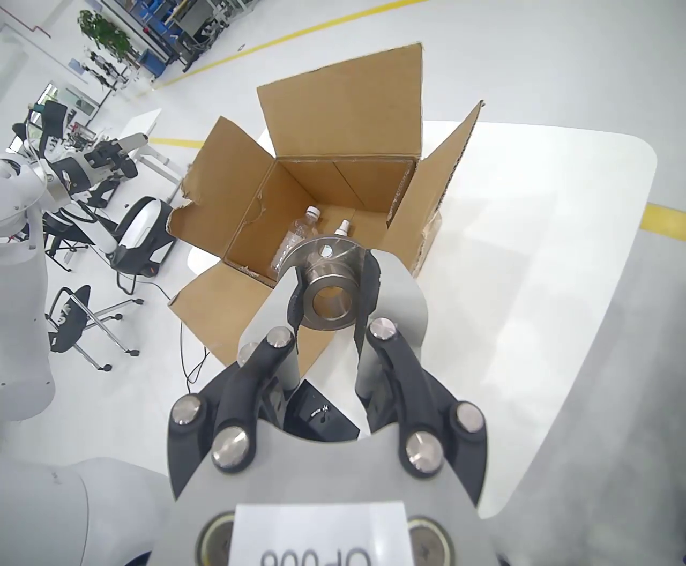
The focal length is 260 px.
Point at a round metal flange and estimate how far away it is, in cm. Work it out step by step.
Location: (329, 262)
Endpoints: (314, 328), (325, 235)
Span in pixels = √((325 − 314)² + (328 − 235)²) = 94 px
True span ≈ 4.9 cm
Distance from the camera = focal length × true span / span in pixels = 260 × 4.9 / 94 = 13.6 cm
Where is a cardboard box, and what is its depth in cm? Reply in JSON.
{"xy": [344, 126], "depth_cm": 36.7}
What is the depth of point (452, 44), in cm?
141.1
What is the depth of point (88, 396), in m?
2.11
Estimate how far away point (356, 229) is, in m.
0.54
